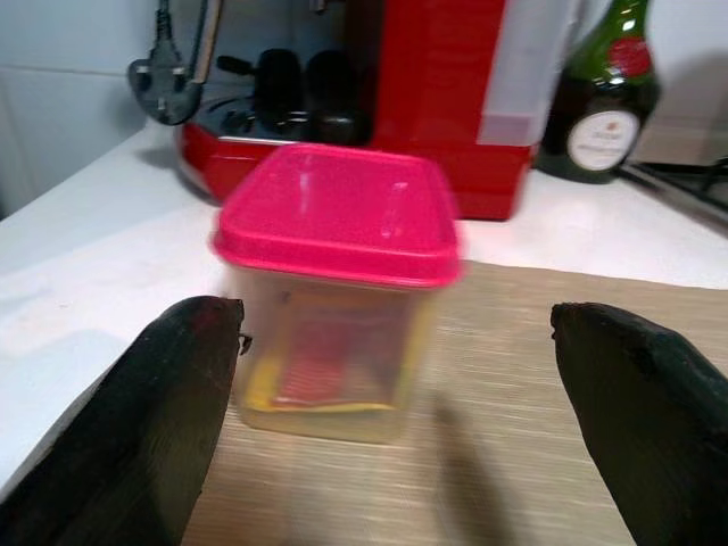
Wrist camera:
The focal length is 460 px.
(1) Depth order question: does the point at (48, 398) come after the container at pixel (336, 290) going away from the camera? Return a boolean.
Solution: True
